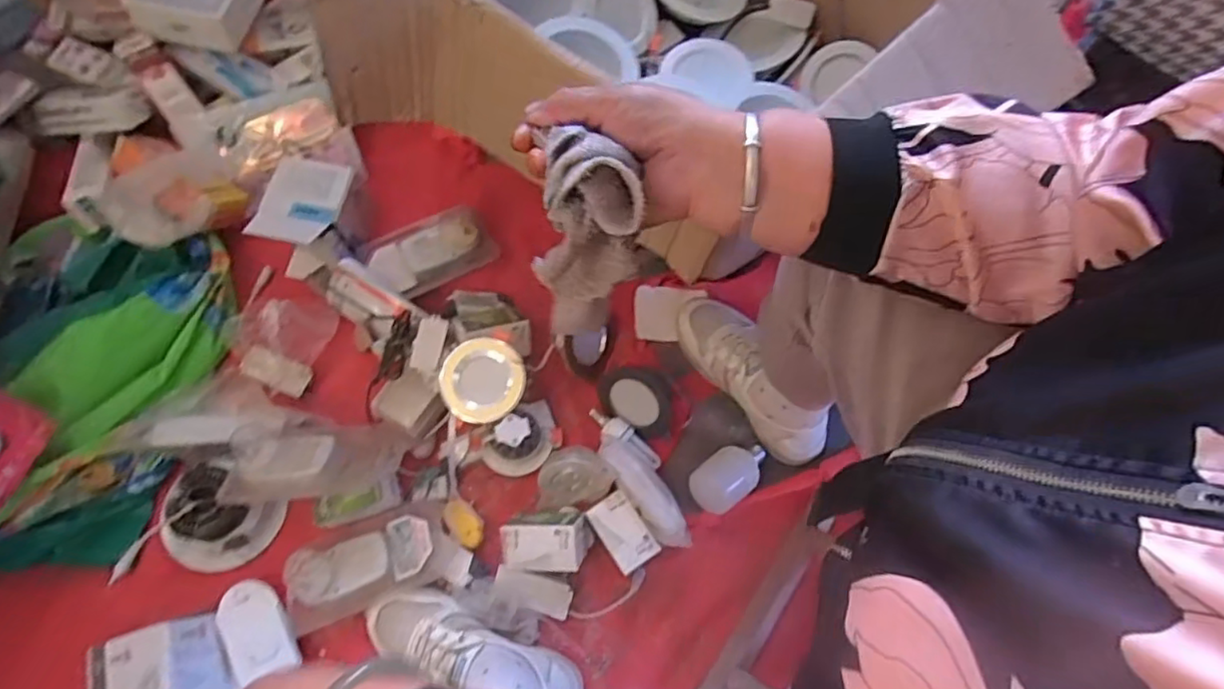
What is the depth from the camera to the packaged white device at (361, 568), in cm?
68.7
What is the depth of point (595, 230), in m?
0.33
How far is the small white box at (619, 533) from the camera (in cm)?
71.4
